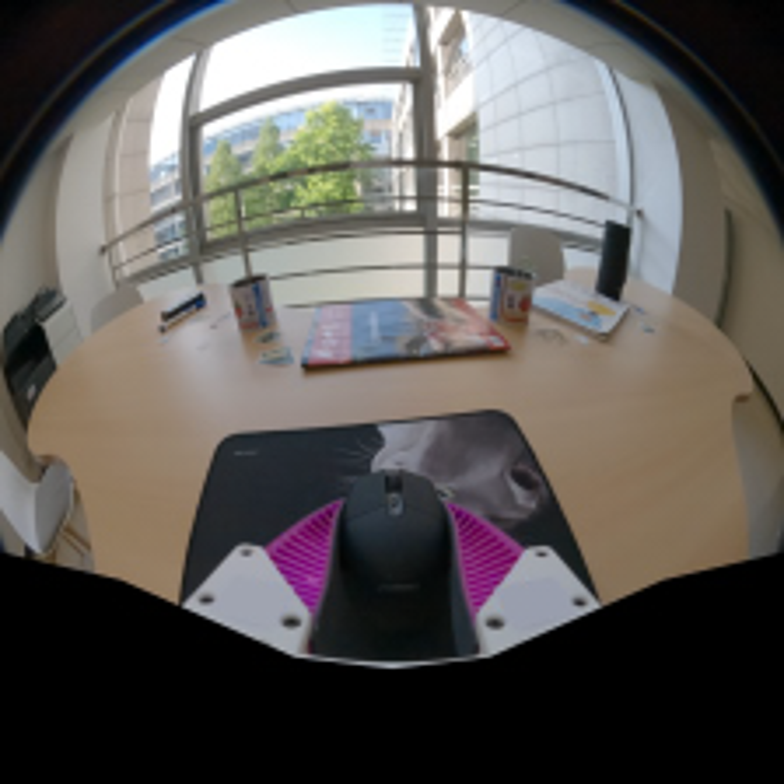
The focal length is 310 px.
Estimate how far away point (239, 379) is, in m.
0.367
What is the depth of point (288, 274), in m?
1.678
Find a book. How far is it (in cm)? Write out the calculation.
Position in the image: (376, 330)
Endpoints: (310, 336), (488, 322)
Apparent size = √((488 − 310)² + (336 − 322)²) = 179 px
Physical size ≈ 27.4 cm
Depth = focal length × physical size ÷ apparent size = 310 × 27.4 ÷ 179 = 47.5 cm
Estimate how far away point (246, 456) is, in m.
0.260
